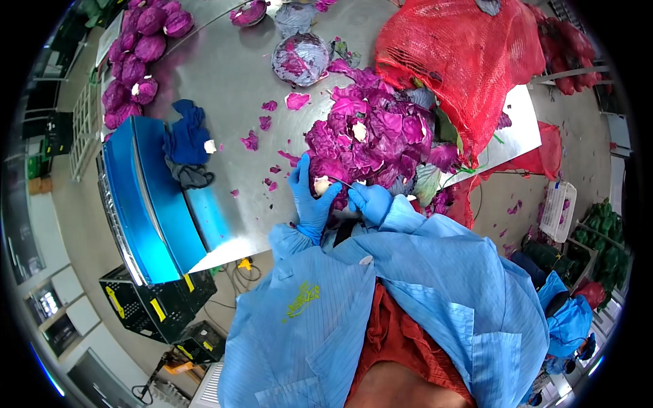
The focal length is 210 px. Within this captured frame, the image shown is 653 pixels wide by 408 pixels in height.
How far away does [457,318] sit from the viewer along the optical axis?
13.6cm

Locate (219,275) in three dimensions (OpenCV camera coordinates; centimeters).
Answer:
(-79.5, 55.5, 146.2)

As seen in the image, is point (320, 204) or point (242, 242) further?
point (242, 242)

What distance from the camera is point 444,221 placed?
37.2 centimetres

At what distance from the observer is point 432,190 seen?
1.649 feet

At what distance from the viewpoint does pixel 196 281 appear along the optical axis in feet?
3.310

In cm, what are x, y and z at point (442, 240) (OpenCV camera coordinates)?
(17.9, 5.0, 26.4)

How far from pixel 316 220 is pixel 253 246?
0.851 ft

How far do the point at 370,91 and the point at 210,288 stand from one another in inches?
51.05

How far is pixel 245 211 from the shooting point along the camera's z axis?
1.838 ft

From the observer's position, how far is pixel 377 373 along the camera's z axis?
0.472 feet

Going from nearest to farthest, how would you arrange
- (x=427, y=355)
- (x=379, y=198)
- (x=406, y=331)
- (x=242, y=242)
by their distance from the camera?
(x=427, y=355) < (x=406, y=331) < (x=379, y=198) < (x=242, y=242)

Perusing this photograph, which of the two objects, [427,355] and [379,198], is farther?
[379,198]

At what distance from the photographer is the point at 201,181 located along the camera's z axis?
0.534 m

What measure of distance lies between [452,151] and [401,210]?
9.35 inches

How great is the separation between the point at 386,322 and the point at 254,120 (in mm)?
534

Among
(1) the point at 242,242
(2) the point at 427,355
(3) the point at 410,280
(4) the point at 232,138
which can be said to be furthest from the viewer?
(1) the point at 242,242

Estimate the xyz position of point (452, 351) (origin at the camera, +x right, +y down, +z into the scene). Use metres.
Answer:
(0.119, 0.131, 0.125)

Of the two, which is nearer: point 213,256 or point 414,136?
point 414,136

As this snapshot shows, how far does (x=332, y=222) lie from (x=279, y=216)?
0.465 ft

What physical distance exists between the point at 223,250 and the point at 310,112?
1.547 feet

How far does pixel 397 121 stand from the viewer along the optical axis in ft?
1.382

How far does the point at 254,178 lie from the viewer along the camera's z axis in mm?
544
